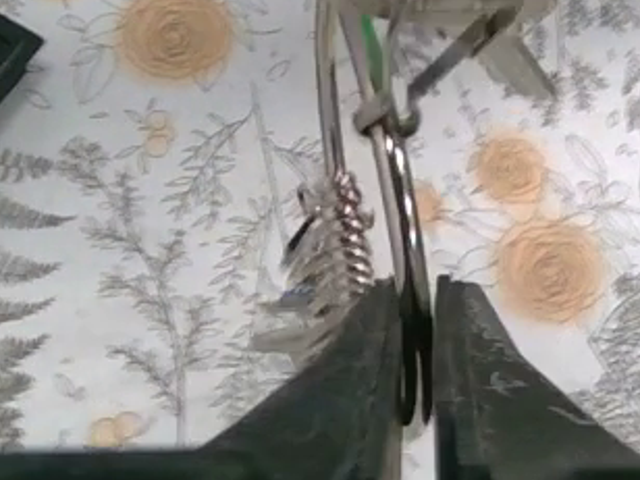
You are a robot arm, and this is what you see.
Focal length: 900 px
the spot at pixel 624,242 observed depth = 32.8cm
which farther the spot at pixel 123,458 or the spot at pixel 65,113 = the spot at pixel 65,113
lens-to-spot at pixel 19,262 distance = 33.2cm
